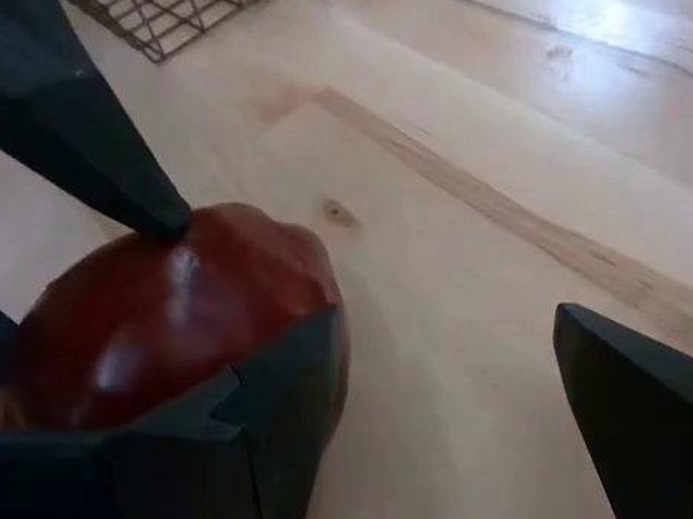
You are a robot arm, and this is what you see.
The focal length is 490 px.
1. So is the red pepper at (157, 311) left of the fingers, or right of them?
left
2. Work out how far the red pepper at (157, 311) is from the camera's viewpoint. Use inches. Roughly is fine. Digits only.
4
